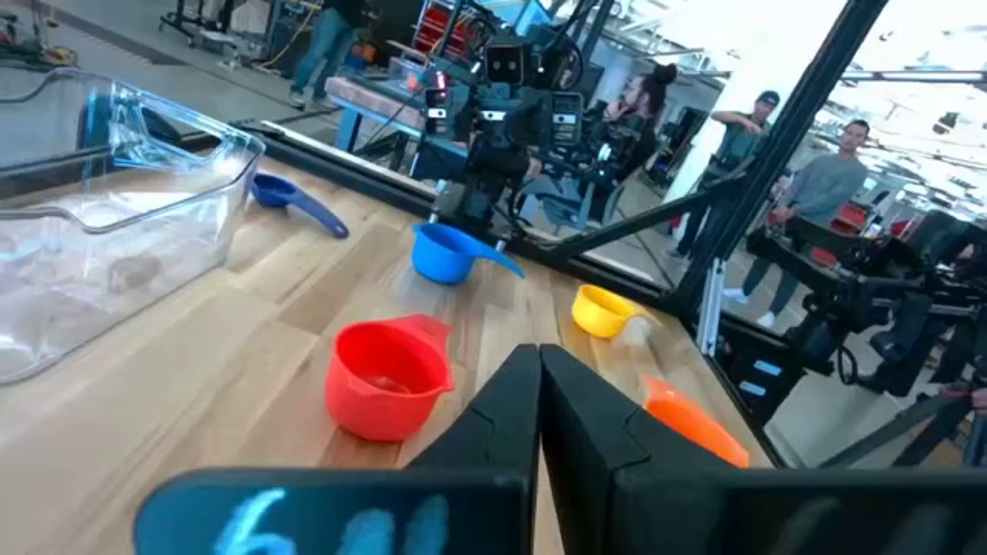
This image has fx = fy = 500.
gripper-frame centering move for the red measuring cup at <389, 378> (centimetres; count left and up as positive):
[9, -13]
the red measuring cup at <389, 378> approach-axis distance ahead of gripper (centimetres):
22
